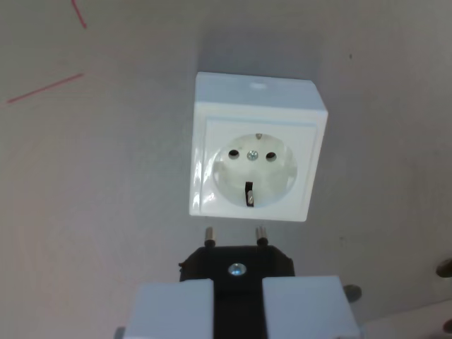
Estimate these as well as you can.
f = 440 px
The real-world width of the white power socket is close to 5.7 centimetres.
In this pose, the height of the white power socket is 5.0 centimetres.
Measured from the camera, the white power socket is 21.1 centimetres away.
